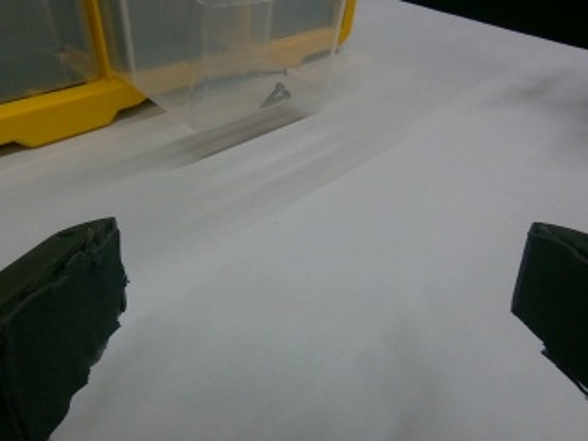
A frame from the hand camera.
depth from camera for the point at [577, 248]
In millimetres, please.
70
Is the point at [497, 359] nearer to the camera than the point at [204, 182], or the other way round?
point at [497, 359]
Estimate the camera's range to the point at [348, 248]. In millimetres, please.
197
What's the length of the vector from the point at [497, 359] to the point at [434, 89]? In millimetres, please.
273
